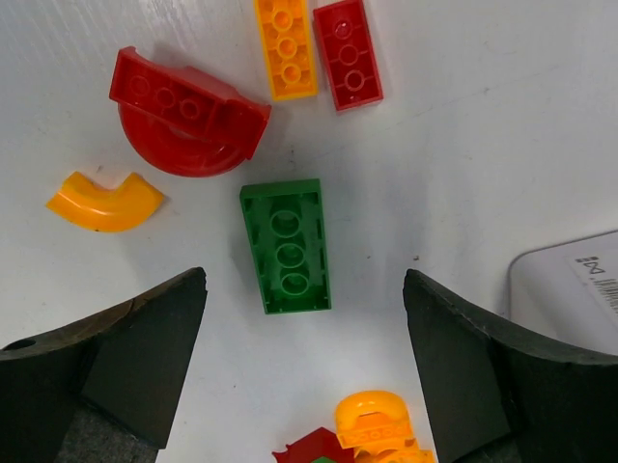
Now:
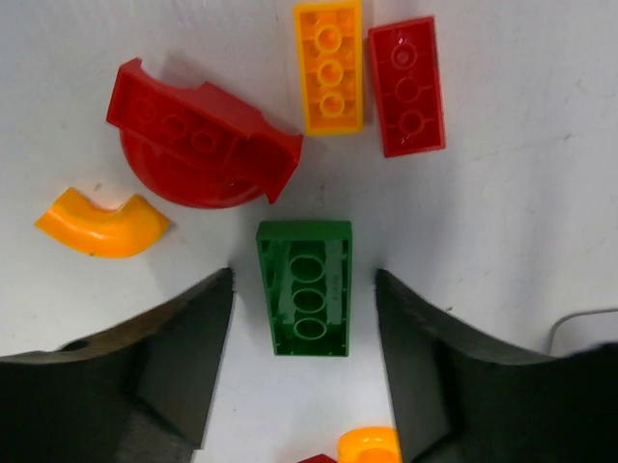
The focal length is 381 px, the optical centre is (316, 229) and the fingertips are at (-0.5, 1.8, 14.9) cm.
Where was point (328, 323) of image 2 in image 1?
[310, 278]
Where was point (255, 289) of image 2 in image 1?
[243, 253]
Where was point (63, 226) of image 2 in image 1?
[71, 205]
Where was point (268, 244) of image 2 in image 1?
[251, 202]
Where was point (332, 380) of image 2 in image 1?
[322, 338]
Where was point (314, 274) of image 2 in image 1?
[292, 228]
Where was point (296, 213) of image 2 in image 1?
[273, 177]
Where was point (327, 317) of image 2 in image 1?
[309, 272]
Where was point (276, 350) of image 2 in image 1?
[266, 309]
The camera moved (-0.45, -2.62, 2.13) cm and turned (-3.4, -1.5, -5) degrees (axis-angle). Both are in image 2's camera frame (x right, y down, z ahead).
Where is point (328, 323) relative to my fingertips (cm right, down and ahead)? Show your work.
In image 1: (310, 278)
Lens distortion: small
Corrected for the turn = (310, 278) rotated by (3.4, 1.5, 5) degrees = (317, 255)
Shift in y = 255 - 323 = -68 px
Pixels from centre = 255 - 229 = 26 px
Depth = (focal length * move down - pixels from centre * move ahead) / shift = (381 * (-2.62) - 26 * 2.13) / (-68) = (-998.22 - 55.38) / (-68) = -1053.6 / (-68) = 15.5 cm
Right of the camera = (x - centre x) * depth / focal length = (328 - 316) * 15.5 / 381 = 0.5 cm
Down from the camera = (y - centre y) * depth / focal length = (323 - 229) * 15.5 / 381 = 3.8 cm
Offset = (right, down, depth) - fingertips = (0.5, 3.8, 15.5) - (-0.5, 1.8, 14.9) = (1.0, 2.0, 0.6) cm
Between the fingers? maybe
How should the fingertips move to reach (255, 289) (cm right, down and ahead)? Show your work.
In image 1: (243, 253)
Lens distortion: small
Corrected for the turn = (243, 253) rotated by (3.4, 1.5, 5) degrees = (253, 224)
Shift in y = 224 - 289 = -65 px
Pixels from centre = 224 - 229 = -5 px
Depth = (focal length * move down - pixels from centre * move ahead) / shift = (381 * (-2.62) - (-5) * 2.13) / (-65) = (-998.22 - (-10.65)) / (-65) = -987.57 / (-65) = 15.2 cm
Right of the camera = (x - centre x) * depth / focal length = (255 - 316) * 15.2 / 381 = -2.4 cm
Down from the camera = (y - centre y) * depth / focal length = (289 - 229) * 15.2 / 381 = 2.4 cm
Offset = (right, down, depth) - fingertips = (-2.4, 2.4, 15.2) - (-0.5, 1.8, 14.9) = (-1.9, 0.6, 0.3) cm
Between the fingers? yes
